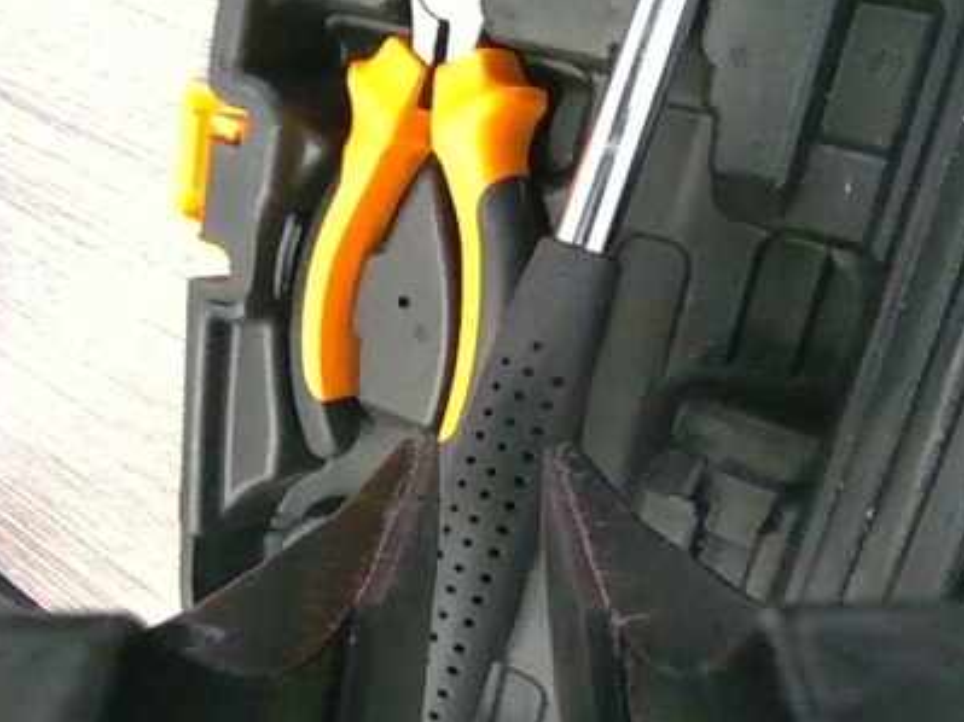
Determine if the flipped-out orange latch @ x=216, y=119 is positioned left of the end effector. yes
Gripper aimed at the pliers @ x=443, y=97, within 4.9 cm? yes
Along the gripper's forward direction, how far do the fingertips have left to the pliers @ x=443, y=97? 7.0 cm
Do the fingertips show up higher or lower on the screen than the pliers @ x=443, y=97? lower
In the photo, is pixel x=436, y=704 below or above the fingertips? below
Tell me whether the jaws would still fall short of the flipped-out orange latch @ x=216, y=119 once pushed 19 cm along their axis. no
